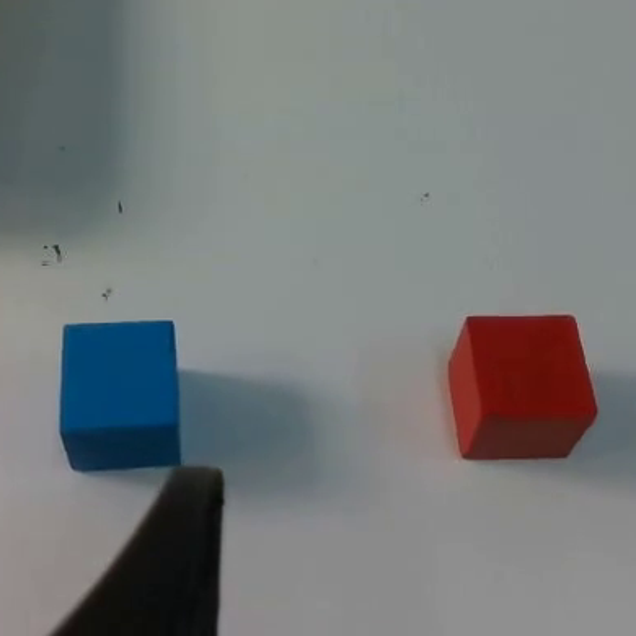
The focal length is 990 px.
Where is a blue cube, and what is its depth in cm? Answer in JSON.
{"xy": [121, 406], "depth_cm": 41.3}
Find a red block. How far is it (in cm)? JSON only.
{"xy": [519, 379], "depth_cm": 42.3}
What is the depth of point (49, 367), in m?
0.480
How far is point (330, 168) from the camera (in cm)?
54.9
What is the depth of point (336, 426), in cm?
46.5
